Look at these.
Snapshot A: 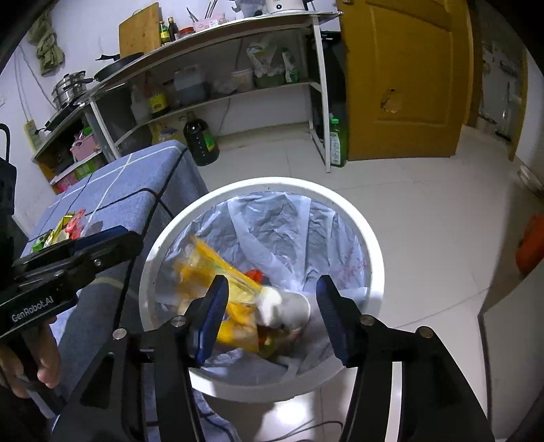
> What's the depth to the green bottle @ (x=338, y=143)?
0.844 m from the camera.
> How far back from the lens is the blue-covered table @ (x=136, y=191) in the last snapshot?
Estimated at 0.276 m.
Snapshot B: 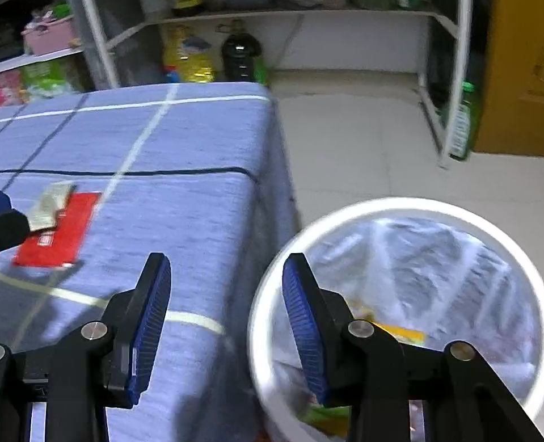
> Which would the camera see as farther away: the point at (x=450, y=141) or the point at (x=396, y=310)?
It would be the point at (x=450, y=141).
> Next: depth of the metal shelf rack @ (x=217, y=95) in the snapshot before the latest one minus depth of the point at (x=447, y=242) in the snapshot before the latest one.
Around 0.309 m, I think.
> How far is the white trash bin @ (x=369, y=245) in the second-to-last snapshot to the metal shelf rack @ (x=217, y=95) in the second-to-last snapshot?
Roughly 1.045 m.
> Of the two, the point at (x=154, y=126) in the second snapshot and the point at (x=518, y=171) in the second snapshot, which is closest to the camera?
I'd say the point at (x=154, y=126) in the second snapshot.
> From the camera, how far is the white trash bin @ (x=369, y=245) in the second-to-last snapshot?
Depth: 0.172 m.
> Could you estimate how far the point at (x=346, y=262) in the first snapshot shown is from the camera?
0.208 m from the camera.
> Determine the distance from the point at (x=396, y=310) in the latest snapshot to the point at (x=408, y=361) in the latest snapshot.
Estimated: 0.316 m.
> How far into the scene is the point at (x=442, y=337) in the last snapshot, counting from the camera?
0.344 m.
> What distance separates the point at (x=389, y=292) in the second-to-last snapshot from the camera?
It's roughly 0.515 m from the lens.
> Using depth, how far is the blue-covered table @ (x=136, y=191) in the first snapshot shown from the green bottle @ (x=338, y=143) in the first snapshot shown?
approx 0.829 m
